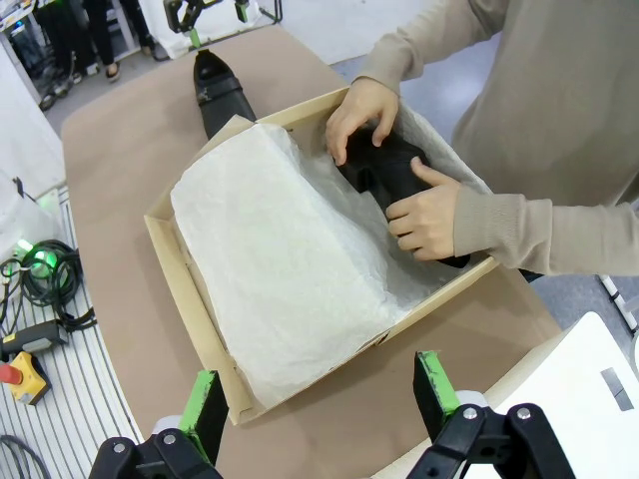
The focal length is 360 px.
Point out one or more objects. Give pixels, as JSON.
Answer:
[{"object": "box", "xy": [189, 294]}]

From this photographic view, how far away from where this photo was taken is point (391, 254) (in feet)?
1.554

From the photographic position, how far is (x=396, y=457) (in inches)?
14.73

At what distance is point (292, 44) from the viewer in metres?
0.736

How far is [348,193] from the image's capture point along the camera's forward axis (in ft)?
1.691

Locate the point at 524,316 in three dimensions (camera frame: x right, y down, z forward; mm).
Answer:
(282, 88, 428)

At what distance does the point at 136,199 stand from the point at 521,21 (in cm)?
67.4

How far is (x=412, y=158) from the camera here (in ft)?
1.448

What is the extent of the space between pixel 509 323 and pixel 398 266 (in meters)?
0.170

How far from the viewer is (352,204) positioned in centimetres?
50.7

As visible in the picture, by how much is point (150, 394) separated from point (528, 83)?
0.655m

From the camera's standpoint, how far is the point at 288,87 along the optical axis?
668 mm

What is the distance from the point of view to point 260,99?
66.7 cm

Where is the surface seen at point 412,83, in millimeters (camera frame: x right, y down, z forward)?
(527, -895, 1759)

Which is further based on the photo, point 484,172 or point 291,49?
point 291,49

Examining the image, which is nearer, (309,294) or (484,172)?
(309,294)

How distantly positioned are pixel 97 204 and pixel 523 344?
29.74 inches

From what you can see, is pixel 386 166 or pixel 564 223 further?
pixel 386 166
